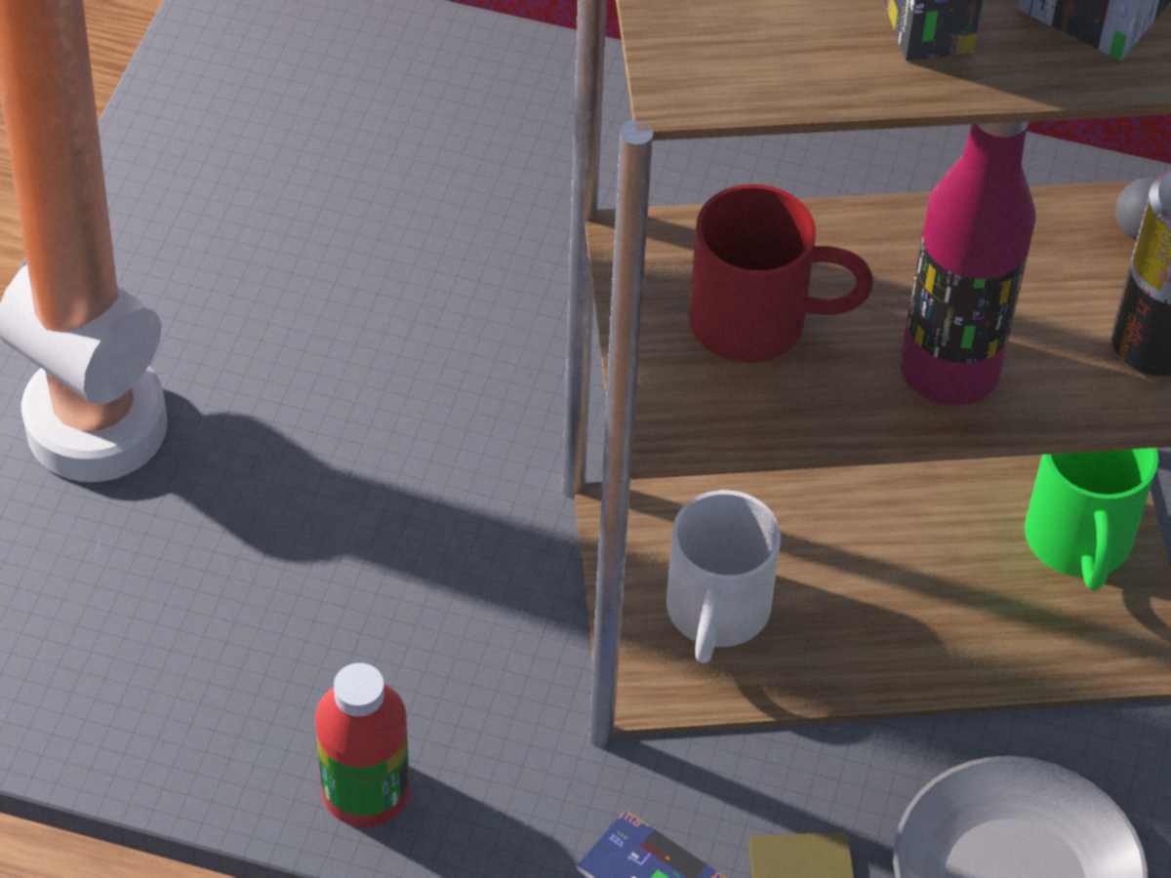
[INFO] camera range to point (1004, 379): 1.7 metres
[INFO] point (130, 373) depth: 1.9 metres
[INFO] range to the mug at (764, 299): 1.7 metres
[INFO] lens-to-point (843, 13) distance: 1.5 metres
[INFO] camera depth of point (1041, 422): 1.7 metres
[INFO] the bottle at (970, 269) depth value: 1.6 metres
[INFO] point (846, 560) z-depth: 2.0 metres
